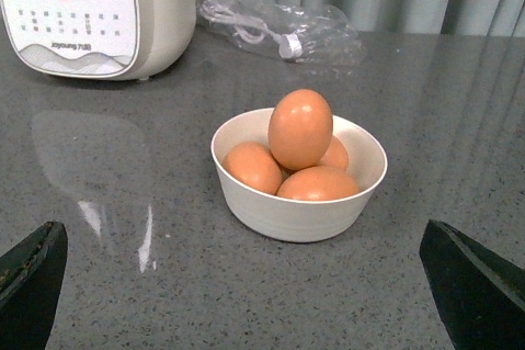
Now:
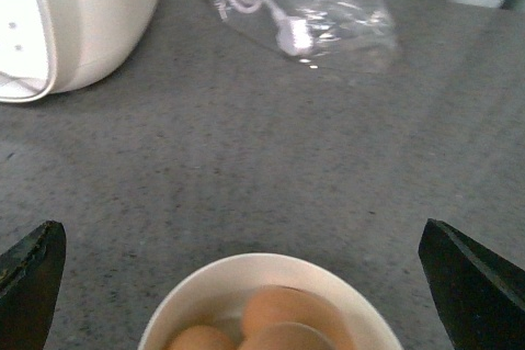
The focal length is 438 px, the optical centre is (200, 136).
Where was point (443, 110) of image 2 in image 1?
[401, 80]
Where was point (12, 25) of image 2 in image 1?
[116, 17]
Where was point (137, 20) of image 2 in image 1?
[184, 32]
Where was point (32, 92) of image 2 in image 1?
[121, 67]
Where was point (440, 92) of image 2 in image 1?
[398, 73]
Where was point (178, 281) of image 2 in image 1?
hidden
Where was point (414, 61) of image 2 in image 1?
[379, 60]
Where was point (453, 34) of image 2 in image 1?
[406, 47]
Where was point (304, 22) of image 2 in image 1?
[295, 36]
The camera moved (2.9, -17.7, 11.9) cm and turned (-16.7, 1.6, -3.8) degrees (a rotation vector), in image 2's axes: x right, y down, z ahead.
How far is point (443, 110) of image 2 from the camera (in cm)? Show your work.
In image 1: (401, 80)
Lens distortion: small
With the camera's turn undone = (401, 80) rotated by (16.7, -1.6, 3.8) degrees = (410, -42)
Disparity in y = -42 − 110 = -152 px
Pixels from centre = -42 − 136 = -178 px
Depth = (focal length × move down − pixels from centre × move ahead) ÷ disparity = (438 × (-17.7) − (-178) × 11.9) ÷ (-152) = (-7752.6 − (-2118.2)) ÷ (-152) = -5634.4 ÷ (-152) = 37.1 cm
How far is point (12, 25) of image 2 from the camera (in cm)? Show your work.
In image 1: (116, 17)
Lens distortion: small
With the camera's turn undone = (116, 17) rotated by (16.7, -1.6, 3.8) degrees = (104, -145)
Disparity in y = -145 − 25 = -170 px
Pixels from centre = -145 − 136 = -281 px
Depth = (focal length × move down − pixels from centre × move ahead) ÷ disparity = (438 × (-17.7) − (-281) × 11.9) ÷ (-170) = (-7752.6 − (-3343.9)) ÷ (-170) = -4408.7 ÷ (-170) = 25.9 cm
